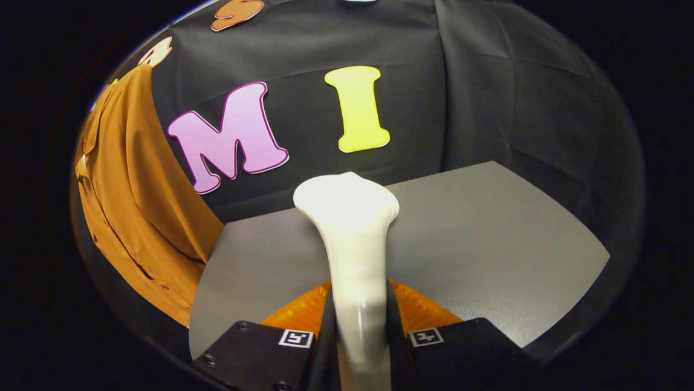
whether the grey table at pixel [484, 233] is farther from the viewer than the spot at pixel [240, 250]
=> no
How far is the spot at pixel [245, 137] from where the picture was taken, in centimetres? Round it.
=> 54 cm
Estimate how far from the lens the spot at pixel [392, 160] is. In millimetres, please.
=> 710 mm
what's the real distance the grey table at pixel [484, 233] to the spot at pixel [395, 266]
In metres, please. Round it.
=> 0.11 m
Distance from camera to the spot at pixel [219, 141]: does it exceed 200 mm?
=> yes
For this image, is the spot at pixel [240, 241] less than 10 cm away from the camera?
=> no
